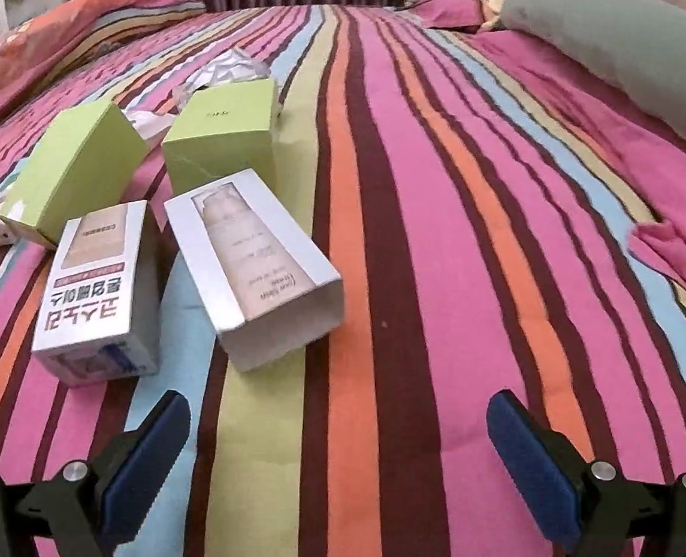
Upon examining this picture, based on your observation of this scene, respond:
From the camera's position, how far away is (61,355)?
4.23 inches

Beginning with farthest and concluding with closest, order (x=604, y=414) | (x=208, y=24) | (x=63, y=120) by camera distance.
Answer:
(x=208, y=24), (x=63, y=120), (x=604, y=414)

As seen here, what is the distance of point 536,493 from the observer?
0.236 ft

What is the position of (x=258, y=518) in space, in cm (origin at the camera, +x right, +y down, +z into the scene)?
(-2.7, 7.6, 9.7)

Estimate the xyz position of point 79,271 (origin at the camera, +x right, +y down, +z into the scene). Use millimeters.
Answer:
(-112, -4, 127)

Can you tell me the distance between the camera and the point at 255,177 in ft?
0.548

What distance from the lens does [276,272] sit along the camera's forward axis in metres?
0.126

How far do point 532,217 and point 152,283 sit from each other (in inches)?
8.29

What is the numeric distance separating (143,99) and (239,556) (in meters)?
0.444

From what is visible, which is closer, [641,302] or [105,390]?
[105,390]

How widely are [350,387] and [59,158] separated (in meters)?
0.193

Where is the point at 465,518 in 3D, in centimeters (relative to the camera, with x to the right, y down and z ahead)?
(4.0, 7.8, 9.7)

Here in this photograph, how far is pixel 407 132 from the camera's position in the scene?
0.271 metres

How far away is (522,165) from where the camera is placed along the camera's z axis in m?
0.244

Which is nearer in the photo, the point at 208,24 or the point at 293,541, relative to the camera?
the point at 293,541

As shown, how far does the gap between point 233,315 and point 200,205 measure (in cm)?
6.6

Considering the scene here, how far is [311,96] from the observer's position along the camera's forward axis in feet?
1.056

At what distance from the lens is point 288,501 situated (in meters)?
0.102

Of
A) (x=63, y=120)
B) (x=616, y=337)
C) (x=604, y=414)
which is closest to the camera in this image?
(x=604, y=414)

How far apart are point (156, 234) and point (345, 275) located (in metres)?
0.098

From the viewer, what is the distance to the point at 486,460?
0.361ft

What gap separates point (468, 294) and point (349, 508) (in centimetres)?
10.4

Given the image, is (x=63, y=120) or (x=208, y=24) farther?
(x=208, y=24)
